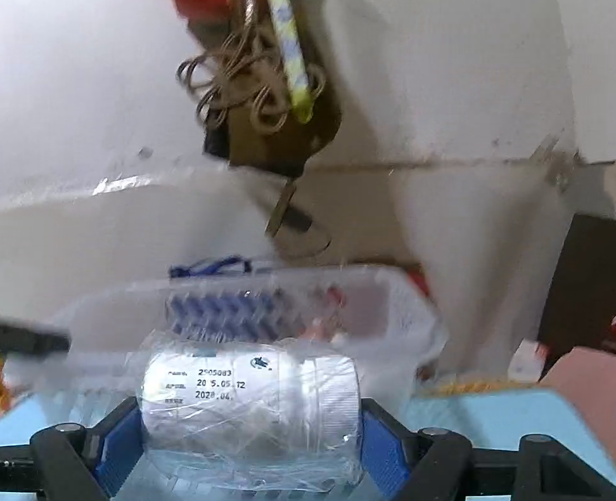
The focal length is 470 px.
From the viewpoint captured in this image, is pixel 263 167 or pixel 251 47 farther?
pixel 263 167

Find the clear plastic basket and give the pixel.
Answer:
(402, 328)

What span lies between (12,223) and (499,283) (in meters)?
1.333

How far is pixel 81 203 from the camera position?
107.6 cm

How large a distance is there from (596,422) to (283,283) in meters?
0.664

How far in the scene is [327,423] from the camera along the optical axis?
0.119 meters

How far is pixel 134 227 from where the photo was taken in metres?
1.104

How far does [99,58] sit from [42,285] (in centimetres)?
60.3

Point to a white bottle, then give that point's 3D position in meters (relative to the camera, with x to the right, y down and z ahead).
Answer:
(250, 404), at (-0.015, 0.041, 0.120)

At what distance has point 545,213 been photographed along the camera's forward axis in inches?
49.48

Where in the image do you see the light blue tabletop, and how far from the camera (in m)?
(510, 411), 0.389 m

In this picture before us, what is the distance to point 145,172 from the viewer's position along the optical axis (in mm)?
1095

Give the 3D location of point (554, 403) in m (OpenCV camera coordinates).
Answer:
(0.240, 0.138, 0.392)

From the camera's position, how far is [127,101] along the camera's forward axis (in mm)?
1067

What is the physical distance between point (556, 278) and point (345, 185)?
0.673 meters

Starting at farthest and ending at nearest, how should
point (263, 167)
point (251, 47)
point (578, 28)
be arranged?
1. point (578, 28)
2. point (263, 167)
3. point (251, 47)

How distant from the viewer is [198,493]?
29.0cm

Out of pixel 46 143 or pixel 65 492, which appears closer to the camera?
pixel 65 492

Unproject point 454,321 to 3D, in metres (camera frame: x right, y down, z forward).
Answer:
(0.411, 0.190, 1.262)

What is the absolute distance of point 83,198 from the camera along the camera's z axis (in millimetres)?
1076
